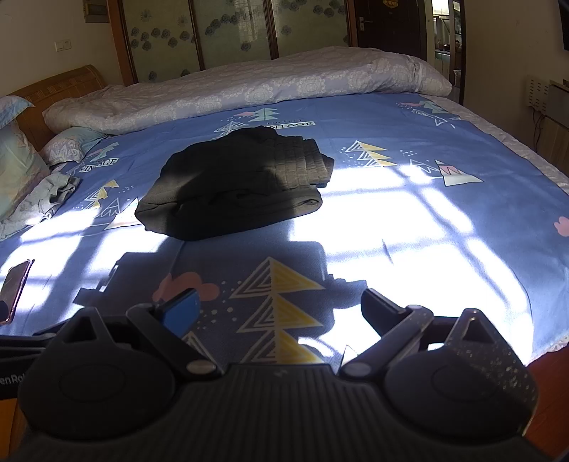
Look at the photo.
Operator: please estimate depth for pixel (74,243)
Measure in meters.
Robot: The camera is 0.370 m from pixel (74,243).
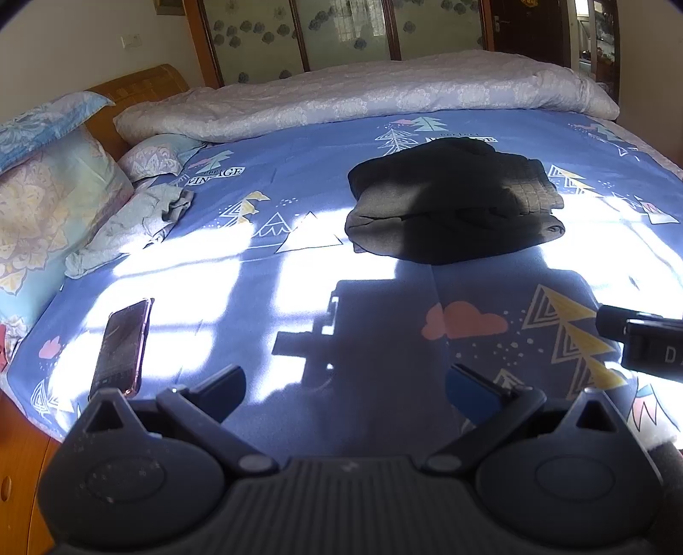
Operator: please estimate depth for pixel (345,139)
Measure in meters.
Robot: The camera is 0.718 m from pixel (345,139).
